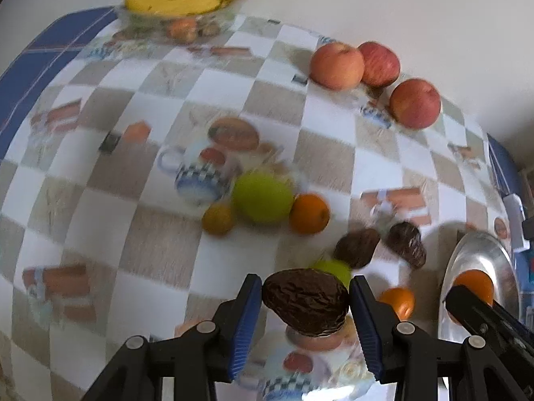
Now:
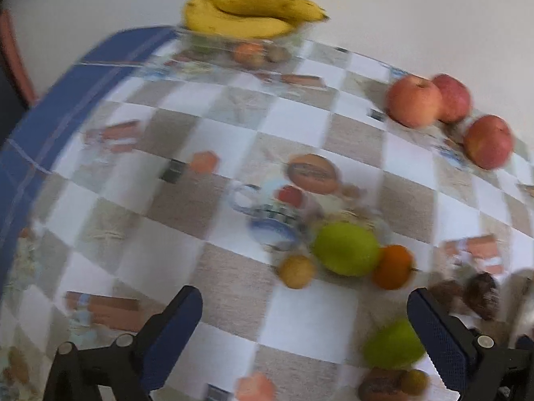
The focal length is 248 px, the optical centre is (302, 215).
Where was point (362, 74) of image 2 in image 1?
[291, 43]
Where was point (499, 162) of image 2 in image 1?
[425, 122]
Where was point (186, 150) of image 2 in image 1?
[122, 122]
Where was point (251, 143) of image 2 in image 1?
[179, 111]
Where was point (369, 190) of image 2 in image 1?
[287, 146]
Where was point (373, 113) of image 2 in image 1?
[296, 78]
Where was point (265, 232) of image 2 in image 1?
[190, 189]
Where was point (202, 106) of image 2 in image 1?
[136, 81]
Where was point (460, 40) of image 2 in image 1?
[393, 11]
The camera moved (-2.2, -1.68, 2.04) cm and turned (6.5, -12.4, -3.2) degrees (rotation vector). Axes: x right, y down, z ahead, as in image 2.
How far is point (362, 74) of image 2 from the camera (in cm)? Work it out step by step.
Same point in image 1: (291, 43)
Lens distortion: too large to triangulate
Depth by eye ≈ 32.1 cm
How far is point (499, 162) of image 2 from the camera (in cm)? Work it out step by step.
Same point in image 1: (425, 122)
Lens distortion: too large to triangulate
Depth by eye ≈ 24.7 cm
